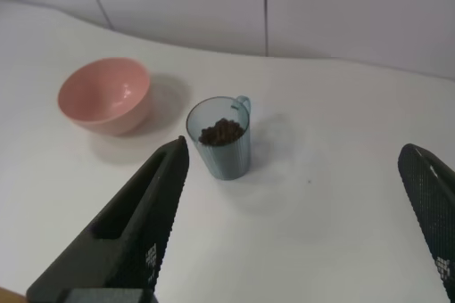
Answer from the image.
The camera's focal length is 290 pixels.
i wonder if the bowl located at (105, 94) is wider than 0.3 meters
no
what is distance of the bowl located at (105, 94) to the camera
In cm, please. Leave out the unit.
52.2
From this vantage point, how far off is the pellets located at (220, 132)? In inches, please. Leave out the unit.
16.5
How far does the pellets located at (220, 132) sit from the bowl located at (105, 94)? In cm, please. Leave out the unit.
26.3
